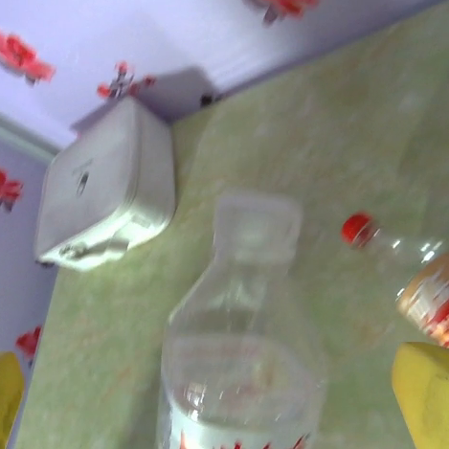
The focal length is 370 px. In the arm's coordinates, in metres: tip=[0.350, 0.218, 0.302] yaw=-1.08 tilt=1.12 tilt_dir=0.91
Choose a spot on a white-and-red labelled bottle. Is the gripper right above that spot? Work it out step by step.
White-and-red labelled bottle: at (441, 290)
Where the gripper would land: (448, 410)
Error right in the image ~ 0.030 m
Error up in the image ~ 0.071 m
Image right, in the arm's axes = (cos(yaw), sin(yaw)) = (cos(-1.08), sin(-1.08)) = (0.471, -0.882)
Image up, in the arm's axes = (-sin(yaw), cos(yaw)) = (0.882, 0.471)
Move = error right * image right + error up * image up = 0.030 * (0.471, -0.882) + 0.071 * (0.882, 0.471) = (0.077, 0.007) m
Goal = tip + move = (0.350, 0.218) + (0.077, 0.007) = (0.427, 0.225) m
Distance to move = sqrt(0.077**2 + 0.007**2) = 0.077 m
Lined up (within 0.02 m)? 0.077 >= 0.02, so no
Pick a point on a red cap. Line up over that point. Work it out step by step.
Red cap: at (356, 229)
Where the gripper would land: (448, 410)
Error right in the image ~ -0.021 m
Error up in the image ~ 0.146 m
Image right, in the arm's axes = (cos(yaw), sin(yaw)) = (cos(-1.08), sin(-1.08)) = (0.471, -0.882)
Image up, in the arm's axes = (-sin(yaw), cos(yaw)) = (0.882, 0.471)
Move = error right * image right + error up * image up = -0.021 * (0.471, -0.882) + 0.146 * (0.882, 0.471) = (0.119, 0.087) m
Goal = tip + move = (0.350, 0.218) + (0.119, 0.087) = (0.469, 0.305) m
Distance to move = sqrt(0.119**2 + 0.087**2) = 0.147 m
Lined up before moving (within 0.02 m)? 0.147 >= 0.02, so no
